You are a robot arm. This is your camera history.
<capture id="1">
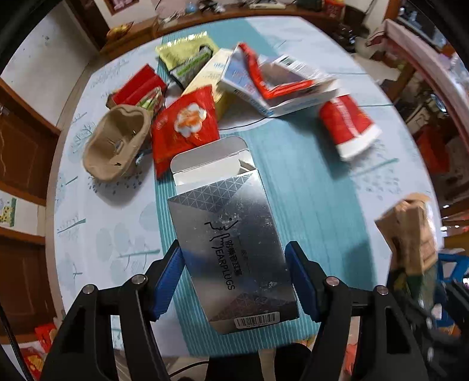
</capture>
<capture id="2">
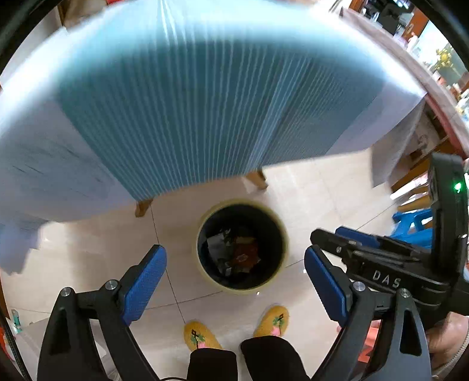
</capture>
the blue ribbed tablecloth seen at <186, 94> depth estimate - 3.1 in
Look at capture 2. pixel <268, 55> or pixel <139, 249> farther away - pixel <139, 249>
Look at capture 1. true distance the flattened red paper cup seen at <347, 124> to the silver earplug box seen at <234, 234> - 5.9 in
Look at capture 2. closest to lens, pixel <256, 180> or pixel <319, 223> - pixel <256, 180>
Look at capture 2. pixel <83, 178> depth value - 3.6 in
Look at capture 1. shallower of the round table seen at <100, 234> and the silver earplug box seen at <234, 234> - the silver earplug box
